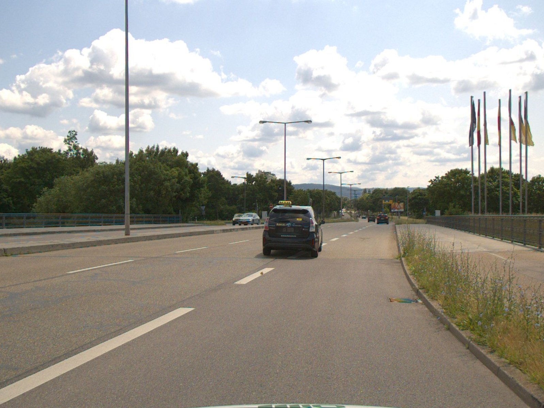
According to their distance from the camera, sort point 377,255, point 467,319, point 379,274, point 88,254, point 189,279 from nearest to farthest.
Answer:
point 467,319, point 189,279, point 379,274, point 88,254, point 377,255

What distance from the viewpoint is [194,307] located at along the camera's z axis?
8425 millimetres

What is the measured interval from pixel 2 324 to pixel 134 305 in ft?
6.81

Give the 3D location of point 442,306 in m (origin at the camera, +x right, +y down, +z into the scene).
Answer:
(2.46, 1.41, 7.94)

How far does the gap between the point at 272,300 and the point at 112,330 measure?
10.4 feet

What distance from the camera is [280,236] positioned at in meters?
16.1

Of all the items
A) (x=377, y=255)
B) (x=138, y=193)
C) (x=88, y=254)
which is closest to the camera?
(x=88, y=254)

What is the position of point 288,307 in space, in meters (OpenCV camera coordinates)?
(0.25, 1.54, 8.56)

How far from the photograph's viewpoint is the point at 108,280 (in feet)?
36.3

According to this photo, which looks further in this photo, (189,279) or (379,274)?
(379,274)

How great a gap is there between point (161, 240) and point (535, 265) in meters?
15.6

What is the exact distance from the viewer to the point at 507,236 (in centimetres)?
2352

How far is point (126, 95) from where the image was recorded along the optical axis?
23.3 meters

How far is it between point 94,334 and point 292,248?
10061 mm

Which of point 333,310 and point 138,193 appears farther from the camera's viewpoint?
point 138,193

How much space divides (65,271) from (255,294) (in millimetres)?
5002

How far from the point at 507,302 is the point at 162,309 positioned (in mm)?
4769

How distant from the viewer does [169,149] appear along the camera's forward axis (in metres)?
74.2

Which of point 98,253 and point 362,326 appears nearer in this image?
point 362,326

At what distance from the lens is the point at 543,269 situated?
39.6 ft

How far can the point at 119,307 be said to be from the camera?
8253 millimetres

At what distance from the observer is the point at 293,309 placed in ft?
27.4

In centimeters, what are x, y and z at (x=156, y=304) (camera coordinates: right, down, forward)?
(-182, 151, 866)
